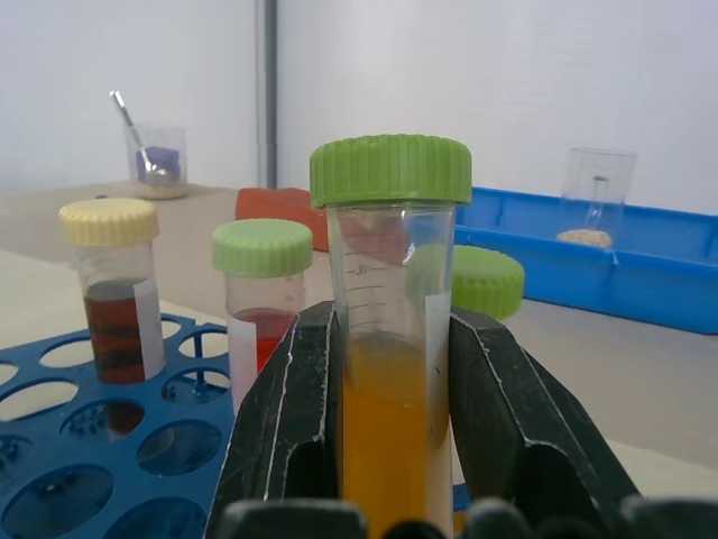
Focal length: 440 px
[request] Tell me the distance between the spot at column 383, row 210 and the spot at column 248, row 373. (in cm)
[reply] roughly 10.1 cm
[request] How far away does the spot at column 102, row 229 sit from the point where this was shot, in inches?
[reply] roughly 6.4 in
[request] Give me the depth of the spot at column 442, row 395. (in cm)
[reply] roughly 8.8 cm
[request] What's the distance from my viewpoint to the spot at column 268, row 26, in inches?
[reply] roughly 34.5 in
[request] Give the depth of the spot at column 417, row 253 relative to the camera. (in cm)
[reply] roughly 8.1 cm
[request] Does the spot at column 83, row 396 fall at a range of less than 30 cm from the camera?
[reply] yep
